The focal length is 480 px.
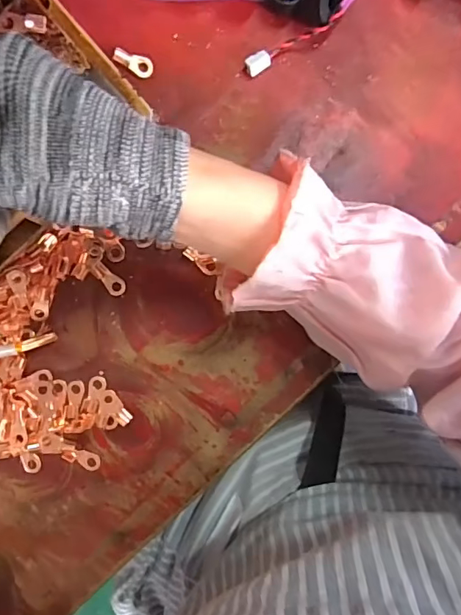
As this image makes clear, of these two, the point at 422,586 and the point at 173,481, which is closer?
the point at 422,586

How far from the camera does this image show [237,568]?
1.031 feet

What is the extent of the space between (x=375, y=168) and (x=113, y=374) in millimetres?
222

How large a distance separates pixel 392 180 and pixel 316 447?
20.1cm

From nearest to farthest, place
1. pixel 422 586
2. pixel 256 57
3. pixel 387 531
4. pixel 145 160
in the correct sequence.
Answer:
pixel 145 160 < pixel 422 586 < pixel 387 531 < pixel 256 57

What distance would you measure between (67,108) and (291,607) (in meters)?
0.224

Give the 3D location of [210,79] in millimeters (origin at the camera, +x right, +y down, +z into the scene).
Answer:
(-14, -149, 321)

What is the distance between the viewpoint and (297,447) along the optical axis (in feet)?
1.283

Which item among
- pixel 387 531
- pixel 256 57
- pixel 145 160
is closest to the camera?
pixel 145 160

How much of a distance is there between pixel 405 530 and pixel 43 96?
0.838ft

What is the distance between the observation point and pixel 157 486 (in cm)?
31.8

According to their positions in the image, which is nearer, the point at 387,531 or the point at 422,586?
the point at 422,586

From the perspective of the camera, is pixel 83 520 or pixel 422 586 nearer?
pixel 422 586

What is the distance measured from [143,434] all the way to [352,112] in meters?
0.254

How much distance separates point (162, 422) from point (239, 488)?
115 millimetres

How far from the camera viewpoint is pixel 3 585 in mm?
313

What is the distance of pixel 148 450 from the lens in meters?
0.318

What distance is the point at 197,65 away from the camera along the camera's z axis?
321mm

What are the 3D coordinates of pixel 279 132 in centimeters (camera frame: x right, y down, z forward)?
(3.1, -11.4, 32.4)

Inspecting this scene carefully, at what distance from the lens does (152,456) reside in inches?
12.53

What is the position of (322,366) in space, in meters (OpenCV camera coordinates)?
(0.061, 0.040, 0.323)

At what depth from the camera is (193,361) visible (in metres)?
0.321

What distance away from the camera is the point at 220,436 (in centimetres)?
32.1
